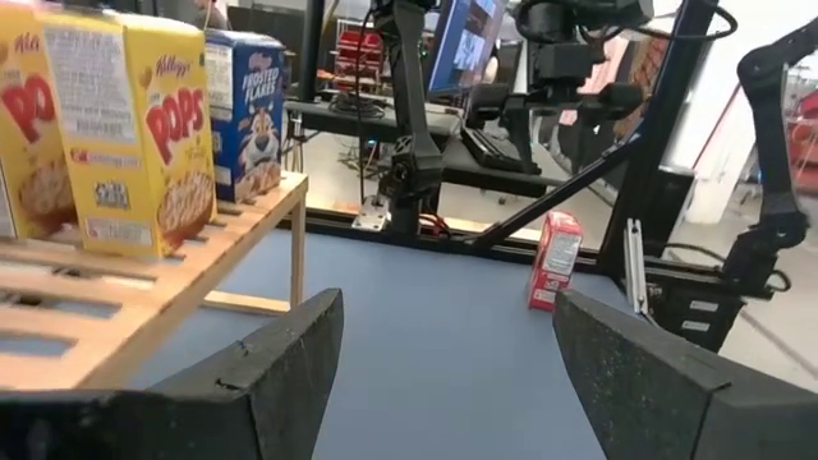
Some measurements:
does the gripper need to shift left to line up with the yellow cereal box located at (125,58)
yep
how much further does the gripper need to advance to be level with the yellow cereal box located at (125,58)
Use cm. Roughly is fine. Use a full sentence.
The approach depth from the fingertips to the yellow cereal box located at (125,58) is about 11 cm.
